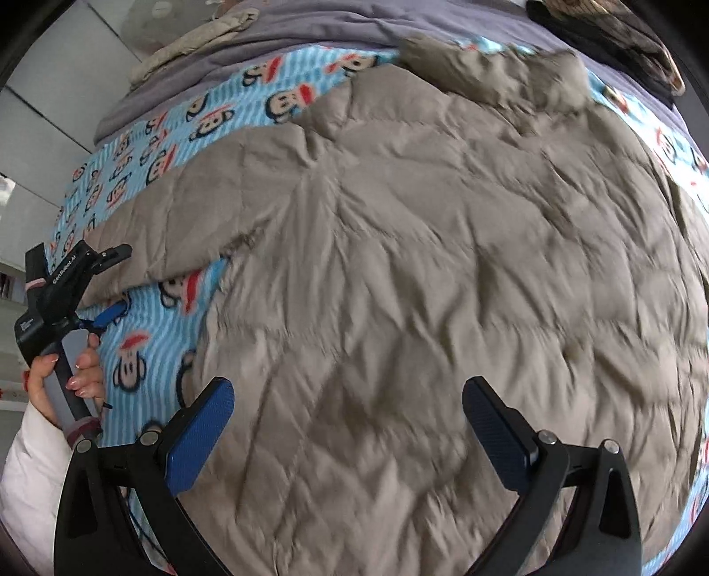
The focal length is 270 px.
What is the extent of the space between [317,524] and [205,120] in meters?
0.51

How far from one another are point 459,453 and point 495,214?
0.17 meters

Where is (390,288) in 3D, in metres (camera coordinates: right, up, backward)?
(0.027, 0.008, -0.175)

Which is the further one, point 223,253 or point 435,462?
point 223,253

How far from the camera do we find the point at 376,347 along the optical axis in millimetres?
166

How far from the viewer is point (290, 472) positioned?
161mm

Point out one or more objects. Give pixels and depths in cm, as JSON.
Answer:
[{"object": "taupe quilted coat", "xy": [421, 265], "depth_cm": 17.5}, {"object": "monkey-print blanket", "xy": [146, 146], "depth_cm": 34.2}]

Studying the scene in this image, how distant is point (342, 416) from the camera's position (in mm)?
162

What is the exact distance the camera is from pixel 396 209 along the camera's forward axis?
0.615 ft

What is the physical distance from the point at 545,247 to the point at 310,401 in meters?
0.20

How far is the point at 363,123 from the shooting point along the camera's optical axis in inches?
8.46

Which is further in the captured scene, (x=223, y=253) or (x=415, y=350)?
(x=223, y=253)

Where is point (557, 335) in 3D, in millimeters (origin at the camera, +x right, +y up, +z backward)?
(140, -23, -141)

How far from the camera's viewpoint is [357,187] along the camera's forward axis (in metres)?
0.20

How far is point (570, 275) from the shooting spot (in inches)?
5.80

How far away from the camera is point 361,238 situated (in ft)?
0.62

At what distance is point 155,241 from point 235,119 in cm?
19.9
